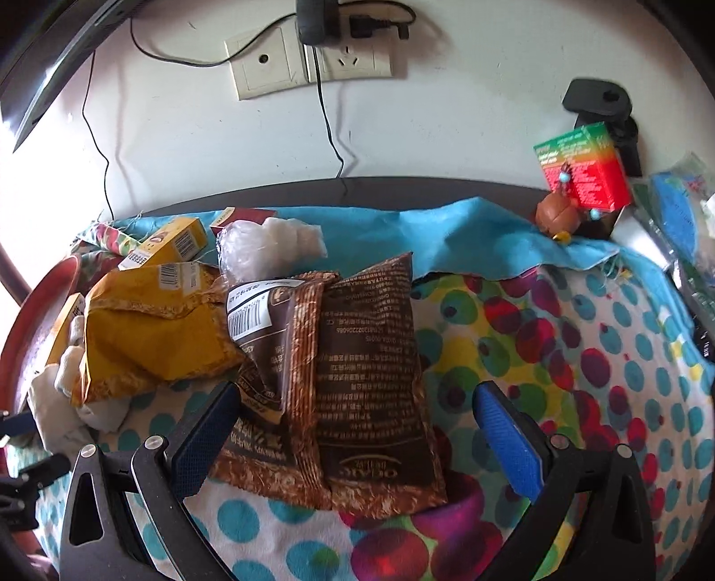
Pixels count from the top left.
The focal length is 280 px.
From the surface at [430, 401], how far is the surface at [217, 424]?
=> ~96 millimetres
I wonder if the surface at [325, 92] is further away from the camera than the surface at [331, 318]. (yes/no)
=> Yes
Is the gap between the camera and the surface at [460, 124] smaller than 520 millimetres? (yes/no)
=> Yes
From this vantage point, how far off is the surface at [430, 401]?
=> ~125 millimetres
